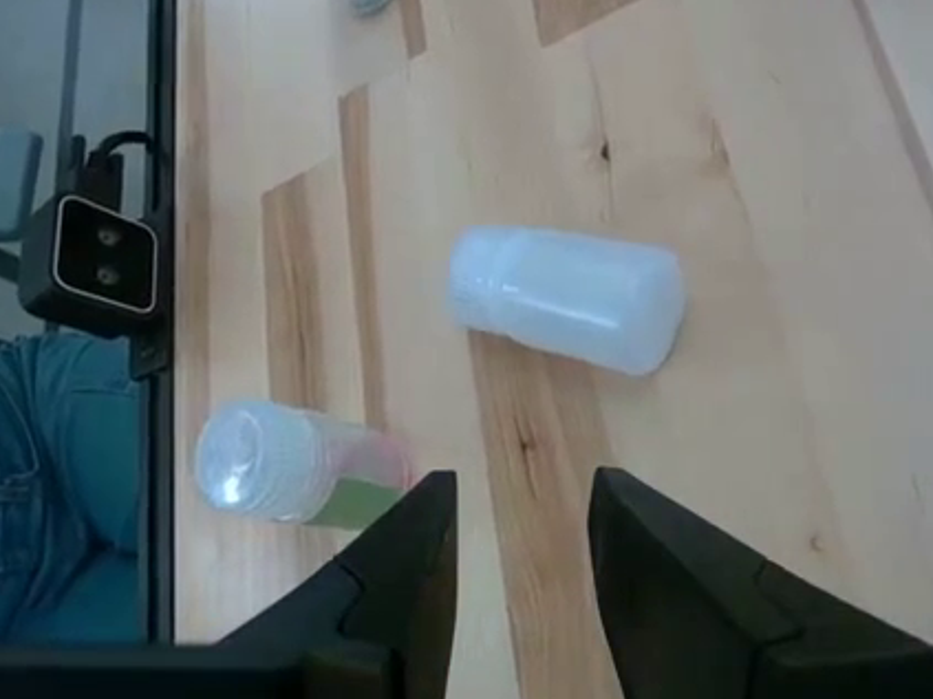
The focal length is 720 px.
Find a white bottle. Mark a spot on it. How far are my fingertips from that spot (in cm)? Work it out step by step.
Where the fingertips would meet: pixel (528, 502), depth ≈ 10.9 cm
White bottle: pixel (578, 294), depth ≈ 18.4 cm
Ahead = object depth − fingertip depth = 18.4 − 10.9 = 7.5 cm
Right of the fingertips ≈ 2.0 cm
Down from the fingertips ≈ -4.1 cm
Distance = √(ahead² + right² + down²) = √(7.5² + 2.0² + (-4.1)²) = 8.8 cm
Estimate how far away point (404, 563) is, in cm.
7.4
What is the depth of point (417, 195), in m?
0.259
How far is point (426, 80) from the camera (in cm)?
26.9
